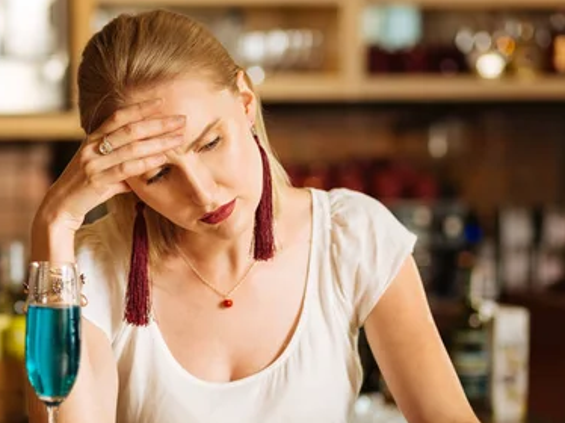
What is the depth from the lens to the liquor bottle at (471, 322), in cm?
269.9
